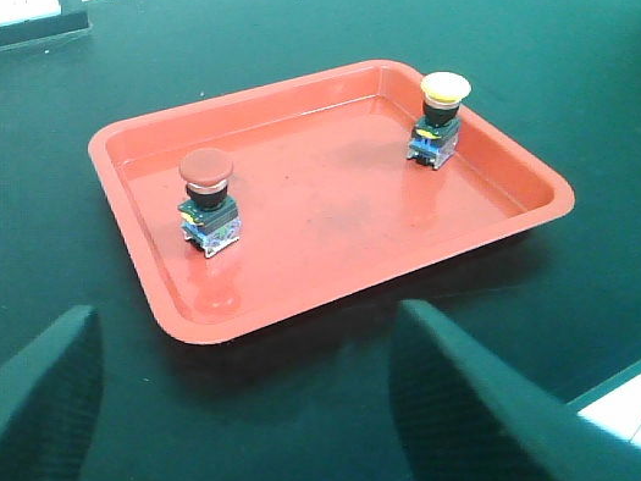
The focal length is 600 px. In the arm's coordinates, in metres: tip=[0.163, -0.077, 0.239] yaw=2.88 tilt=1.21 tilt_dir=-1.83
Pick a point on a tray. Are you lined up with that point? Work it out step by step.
Tray: pixel (343, 216)
Where the gripper would land if lowered vertically: below the image
Offset right in the image ≈ 0.078 m
Offset up in the image ≈ 0.278 m
Image right, in the arm's axes = (cos(yaw), sin(yaw)) = (cos(2.88), sin(2.88)) = (-0.966, 0.259)
Image up, in the arm's axes = (-sin(yaw), cos(yaw)) = (-0.259, -0.966)
Move = offset right · image right + offset up · image up = 0.078 · (-0.966, 0.259) + 0.278 · (-0.259, -0.966) = (-0.147, -0.248) m
Target = tip + move = (0.163, -0.077) + (-0.147, -0.248) = (0.016, -0.325) m
Length of the move = √((-0.147)² + (-0.248)²) = 0.288 m
Lined up (within 0.02 m)? 0.288 ≥ 0.02, so no
